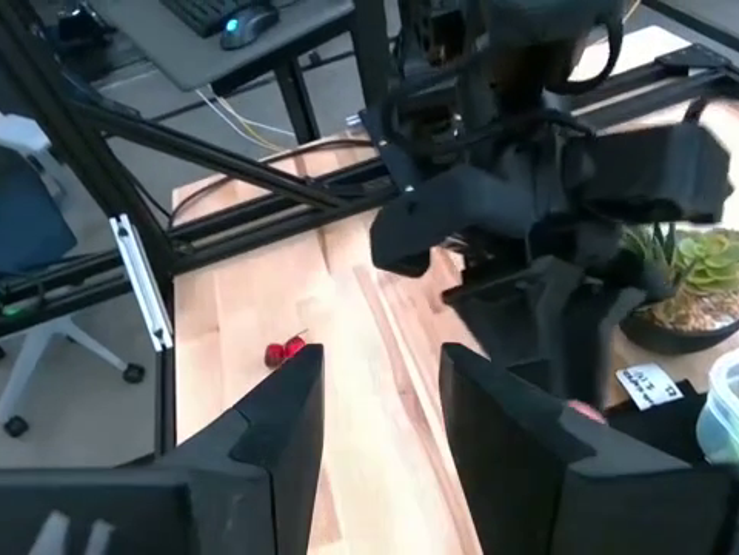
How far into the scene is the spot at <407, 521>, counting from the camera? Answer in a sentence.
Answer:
Seen from the camera, the spot at <407, 521> lies at a depth of 37.9 centimetres.
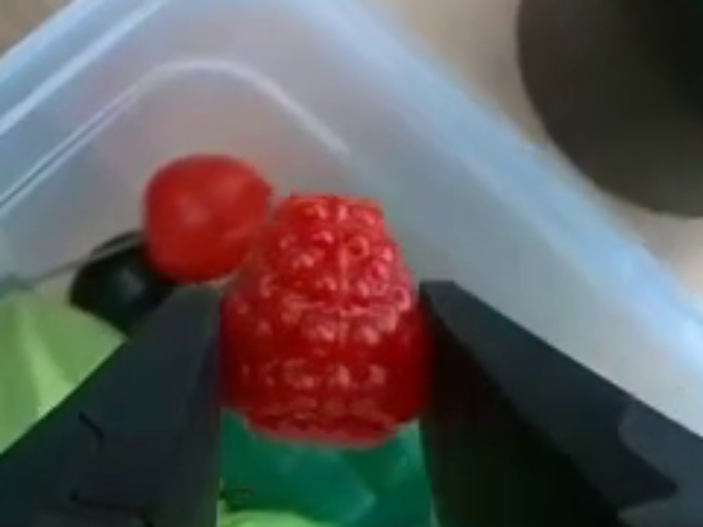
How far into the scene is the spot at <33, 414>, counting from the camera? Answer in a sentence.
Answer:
Seen from the camera, the spot at <33, 414> lies at a depth of 15.3 centimetres.
